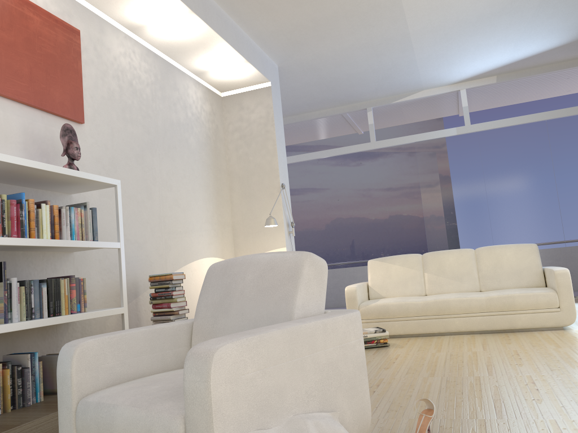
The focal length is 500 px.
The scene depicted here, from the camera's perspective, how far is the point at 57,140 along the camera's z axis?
3784 millimetres

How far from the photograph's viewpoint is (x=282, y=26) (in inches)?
226

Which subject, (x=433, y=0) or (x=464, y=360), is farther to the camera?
(x=433, y=0)

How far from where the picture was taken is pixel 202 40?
5.19 meters

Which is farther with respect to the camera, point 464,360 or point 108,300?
point 108,300

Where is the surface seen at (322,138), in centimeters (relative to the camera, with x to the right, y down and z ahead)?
(70, -163, 1044)

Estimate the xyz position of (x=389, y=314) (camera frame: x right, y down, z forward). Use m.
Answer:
(1.04, 1.02, 5.17)

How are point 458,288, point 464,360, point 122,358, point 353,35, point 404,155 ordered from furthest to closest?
point 404,155 > point 353,35 > point 458,288 > point 464,360 > point 122,358

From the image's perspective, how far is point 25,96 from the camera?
3495 mm

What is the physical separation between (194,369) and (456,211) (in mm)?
7252

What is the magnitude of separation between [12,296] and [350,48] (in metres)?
5.12

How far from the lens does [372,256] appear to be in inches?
546

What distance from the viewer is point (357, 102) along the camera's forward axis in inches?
341

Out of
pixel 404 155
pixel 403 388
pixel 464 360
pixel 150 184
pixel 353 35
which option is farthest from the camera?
pixel 404 155

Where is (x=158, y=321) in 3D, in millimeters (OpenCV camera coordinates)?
(-1103, 892, 4242)

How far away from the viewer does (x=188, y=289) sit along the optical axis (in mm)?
5270

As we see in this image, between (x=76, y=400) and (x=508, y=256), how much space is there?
15.6 feet

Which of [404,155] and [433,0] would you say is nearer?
[433,0]

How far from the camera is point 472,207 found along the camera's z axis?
26.2ft

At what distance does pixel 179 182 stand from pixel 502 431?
4.06 meters

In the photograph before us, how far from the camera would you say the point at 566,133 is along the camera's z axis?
761 centimetres

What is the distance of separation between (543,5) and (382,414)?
5400 mm

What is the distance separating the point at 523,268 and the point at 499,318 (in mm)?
797
